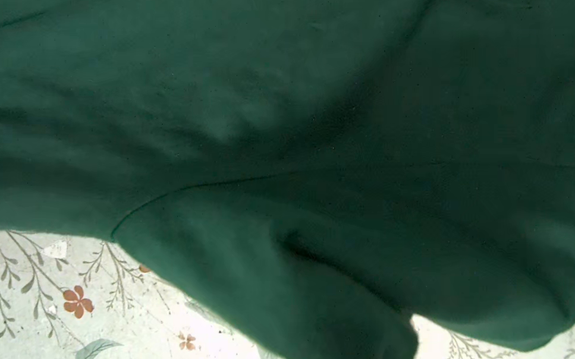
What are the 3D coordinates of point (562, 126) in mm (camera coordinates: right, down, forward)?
(127, -23, 165)

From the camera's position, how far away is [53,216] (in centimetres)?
23.5

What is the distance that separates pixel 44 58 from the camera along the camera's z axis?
0.232m

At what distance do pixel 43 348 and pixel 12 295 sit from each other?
1.35 inches

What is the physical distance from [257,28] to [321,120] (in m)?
0.052

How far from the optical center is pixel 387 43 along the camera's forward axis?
17.8cm

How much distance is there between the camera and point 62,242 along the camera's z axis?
0.850ft

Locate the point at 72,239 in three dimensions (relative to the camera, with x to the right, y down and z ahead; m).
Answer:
(-0.118, 0.032, 0.257)

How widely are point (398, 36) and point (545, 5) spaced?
0.226ft

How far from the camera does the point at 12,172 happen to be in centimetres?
23.8

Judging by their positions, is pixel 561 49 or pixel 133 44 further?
pixel 133 44

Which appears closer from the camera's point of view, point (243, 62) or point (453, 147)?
point (453, 147)

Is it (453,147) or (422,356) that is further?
(422,356)

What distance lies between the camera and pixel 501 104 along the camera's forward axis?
17.1 cm

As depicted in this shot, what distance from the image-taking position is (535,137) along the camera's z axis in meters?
0.168

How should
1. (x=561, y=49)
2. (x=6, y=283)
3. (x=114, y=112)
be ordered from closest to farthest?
(x=561, y=49) < (x=114, y=112) < (x=6, y=283)

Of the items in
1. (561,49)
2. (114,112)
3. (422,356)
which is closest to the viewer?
(561,49)

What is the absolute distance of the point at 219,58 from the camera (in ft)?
0.671

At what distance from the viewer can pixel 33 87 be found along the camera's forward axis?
23.7 centimetres

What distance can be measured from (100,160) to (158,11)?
77mm

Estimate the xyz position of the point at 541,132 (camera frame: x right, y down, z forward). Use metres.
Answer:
(0.118, -0.020, 0.167)

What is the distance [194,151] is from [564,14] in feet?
0.614

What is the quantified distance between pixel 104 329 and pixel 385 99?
0.661ft
